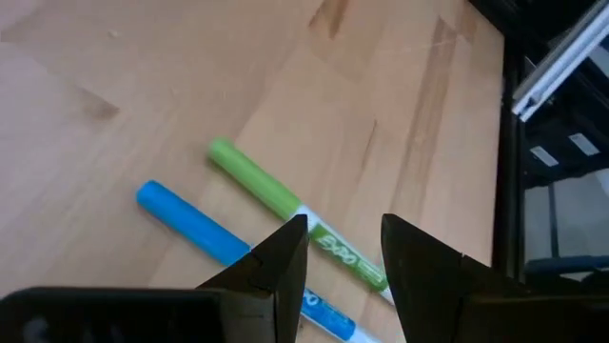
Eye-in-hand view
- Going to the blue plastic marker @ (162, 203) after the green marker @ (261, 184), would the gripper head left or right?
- left
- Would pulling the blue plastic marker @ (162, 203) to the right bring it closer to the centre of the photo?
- yes
